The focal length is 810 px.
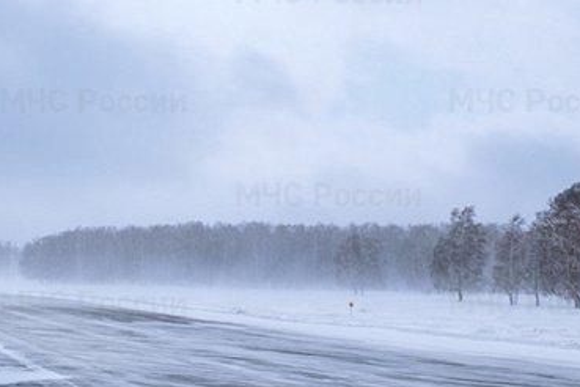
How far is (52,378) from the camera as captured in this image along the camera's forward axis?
1765cm

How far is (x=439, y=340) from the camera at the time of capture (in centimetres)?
3336

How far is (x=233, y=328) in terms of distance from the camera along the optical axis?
38291 mm

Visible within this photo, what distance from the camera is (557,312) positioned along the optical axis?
6852 centimetres

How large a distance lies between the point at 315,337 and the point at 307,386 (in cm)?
1650

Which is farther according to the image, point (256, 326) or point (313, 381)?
point (256, 326)

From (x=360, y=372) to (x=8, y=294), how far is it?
6359 cm

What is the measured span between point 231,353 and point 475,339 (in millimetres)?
13793

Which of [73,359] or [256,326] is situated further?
[256,326]

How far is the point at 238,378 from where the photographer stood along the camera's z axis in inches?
727

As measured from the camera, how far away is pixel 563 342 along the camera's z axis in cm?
3333

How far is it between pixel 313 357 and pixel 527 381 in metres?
6.98

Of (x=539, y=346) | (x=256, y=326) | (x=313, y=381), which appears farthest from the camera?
(x=256, y=326)

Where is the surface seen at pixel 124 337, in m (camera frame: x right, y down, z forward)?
(-5.89, 5.14, 30.06)

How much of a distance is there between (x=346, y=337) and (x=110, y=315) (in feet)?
55.0

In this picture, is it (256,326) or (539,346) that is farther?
(256,326)

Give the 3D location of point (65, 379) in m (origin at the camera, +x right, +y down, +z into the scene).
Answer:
(-4.62, 3.83, 17.43)

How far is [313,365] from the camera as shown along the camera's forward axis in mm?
21731

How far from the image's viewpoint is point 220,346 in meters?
27.3

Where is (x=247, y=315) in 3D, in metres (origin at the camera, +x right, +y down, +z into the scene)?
(-2.56, 7.49, 51.08)

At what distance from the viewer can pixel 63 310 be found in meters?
49.7

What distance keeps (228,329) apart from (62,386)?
2074cm

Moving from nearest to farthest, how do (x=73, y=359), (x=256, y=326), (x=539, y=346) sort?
(x=73, y=359)
(x=539, y=346)
(x=256, y=326)
